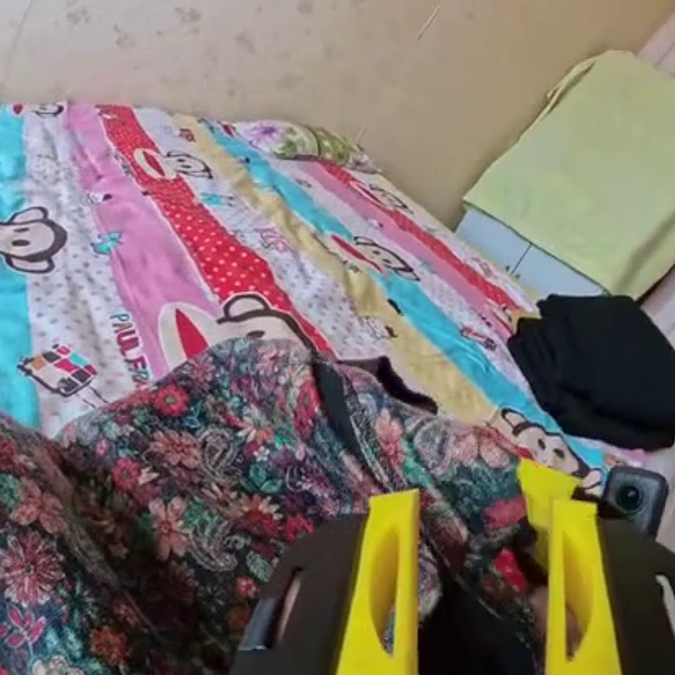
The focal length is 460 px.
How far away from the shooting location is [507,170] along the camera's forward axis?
237.0 cm

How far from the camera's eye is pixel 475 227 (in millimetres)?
2483

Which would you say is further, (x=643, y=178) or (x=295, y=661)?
(x=643, y=178)

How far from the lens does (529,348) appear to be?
0.849m

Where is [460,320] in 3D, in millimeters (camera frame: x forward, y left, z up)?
(914, -239, 40)

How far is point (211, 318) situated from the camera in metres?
0.589

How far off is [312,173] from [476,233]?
1279mm

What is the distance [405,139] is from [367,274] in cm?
144.2

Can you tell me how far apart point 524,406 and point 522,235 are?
1.797m

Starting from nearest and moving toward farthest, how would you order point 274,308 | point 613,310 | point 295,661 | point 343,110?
1. point 295,661
2. point 274,308
3. point 613,310
4. point 343,110

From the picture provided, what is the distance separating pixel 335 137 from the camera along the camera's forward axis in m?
1.724

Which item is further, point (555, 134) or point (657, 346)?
point (555, 134)

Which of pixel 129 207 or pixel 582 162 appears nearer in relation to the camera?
pixel 129 207

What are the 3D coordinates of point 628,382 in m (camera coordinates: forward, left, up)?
(0.699, -0.497, -0.050)

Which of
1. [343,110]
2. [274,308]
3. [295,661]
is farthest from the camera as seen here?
[343,110]

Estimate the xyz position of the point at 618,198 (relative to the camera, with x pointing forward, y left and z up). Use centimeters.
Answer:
(197.0, -125.2, 76.4)

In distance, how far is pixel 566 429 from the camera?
27.12 inches

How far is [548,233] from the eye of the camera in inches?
85.94

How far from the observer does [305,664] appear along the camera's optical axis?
2.65 inches

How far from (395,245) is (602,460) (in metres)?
0.735

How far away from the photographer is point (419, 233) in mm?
1350

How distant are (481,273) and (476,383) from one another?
609 millimetres

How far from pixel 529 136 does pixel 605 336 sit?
1943 mm
